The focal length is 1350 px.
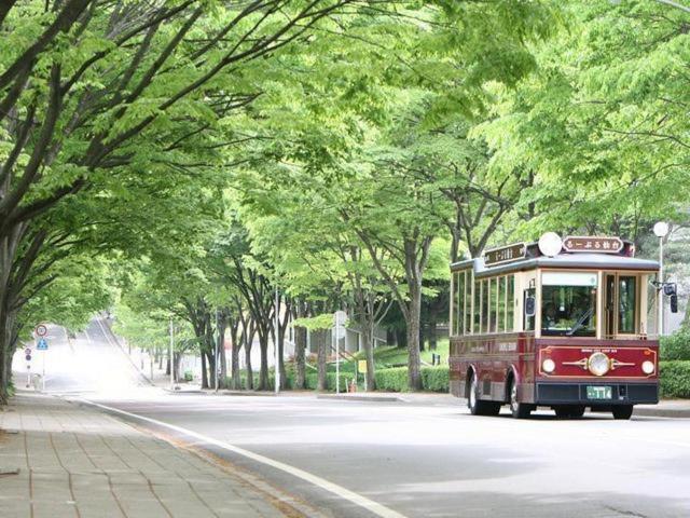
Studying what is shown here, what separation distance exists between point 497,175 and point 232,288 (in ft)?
113

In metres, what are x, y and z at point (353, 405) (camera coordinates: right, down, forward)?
(0.22, 3.95, 36.66)

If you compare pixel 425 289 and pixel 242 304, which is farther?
pixel 242 304

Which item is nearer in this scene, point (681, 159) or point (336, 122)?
point (336, 122)

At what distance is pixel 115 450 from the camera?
15930 millimetres

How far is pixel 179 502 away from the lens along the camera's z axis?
996 centimetres

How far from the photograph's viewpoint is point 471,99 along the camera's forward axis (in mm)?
12812

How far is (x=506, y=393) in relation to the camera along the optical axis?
25.5 meters

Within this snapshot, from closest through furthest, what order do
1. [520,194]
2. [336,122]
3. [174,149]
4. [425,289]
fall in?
[336,122] < [174,149] < [520,194] < [425,289]

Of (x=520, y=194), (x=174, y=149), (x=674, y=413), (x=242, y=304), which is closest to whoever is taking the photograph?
(x=174, y=149)

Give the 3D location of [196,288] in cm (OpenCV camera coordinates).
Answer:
(-520, 104, 4750)

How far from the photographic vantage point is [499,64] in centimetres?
1174

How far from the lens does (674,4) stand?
2116cm

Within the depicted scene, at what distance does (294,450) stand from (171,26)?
5.51 meters

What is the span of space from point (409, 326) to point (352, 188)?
473 inches

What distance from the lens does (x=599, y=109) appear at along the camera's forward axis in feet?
82.9

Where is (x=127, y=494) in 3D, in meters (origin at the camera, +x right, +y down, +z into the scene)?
(-1.66, 1.81, 10.38)

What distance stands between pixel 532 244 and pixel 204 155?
21.3 ft

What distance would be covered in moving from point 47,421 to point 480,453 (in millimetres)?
11505

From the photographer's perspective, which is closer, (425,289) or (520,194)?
(520,194)

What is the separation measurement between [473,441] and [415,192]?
23347 millimetres

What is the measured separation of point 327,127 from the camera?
21.0m

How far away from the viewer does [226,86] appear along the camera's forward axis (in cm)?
1516
